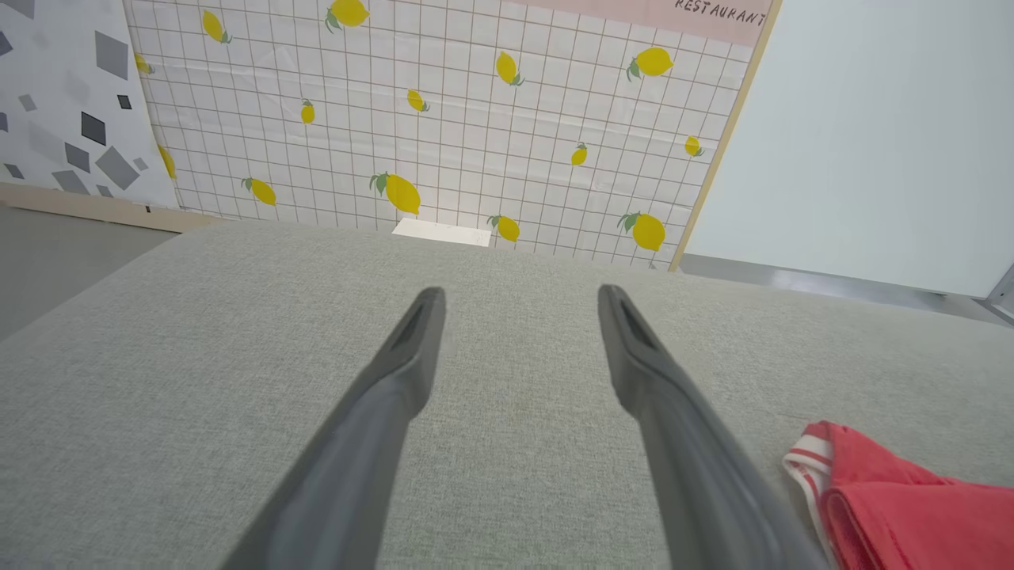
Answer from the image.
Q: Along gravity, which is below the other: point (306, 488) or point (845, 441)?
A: point (845, 441)
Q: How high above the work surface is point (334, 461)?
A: 13.2 cm
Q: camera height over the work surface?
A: 19.2 cm
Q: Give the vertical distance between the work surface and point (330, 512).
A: 13.0 cm
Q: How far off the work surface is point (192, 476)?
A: 0.0 cm
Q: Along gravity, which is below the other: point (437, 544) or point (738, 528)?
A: point (437, 544)
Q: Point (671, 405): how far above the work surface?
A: 13.9 cm
